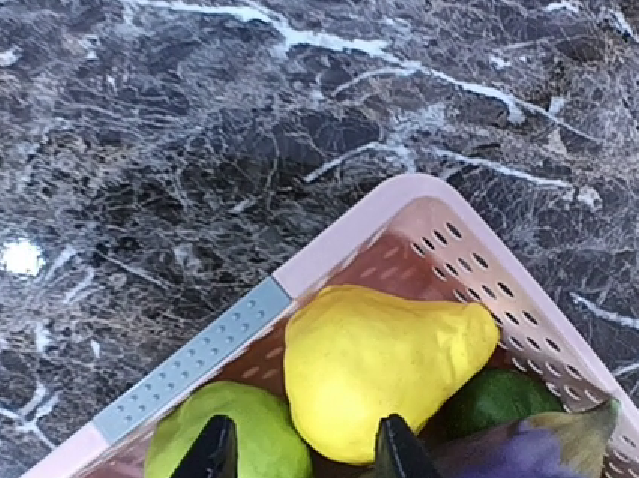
1. In the left-right direction, how far is the yellow fruit seen at x=374, y=355 from the fingers, in inches?
0.9 to the right
2. Compute the x-y correction (tool frame, no approach) needed to point the gripper at the purple eggplant seen at x=524, y=475. [inches]
2.7 to the right / 2.1 down
3. Tool tip moves 5 in along its heading. Still short of the yellow fruit seen at x=374, y=355 afterwards?
nope
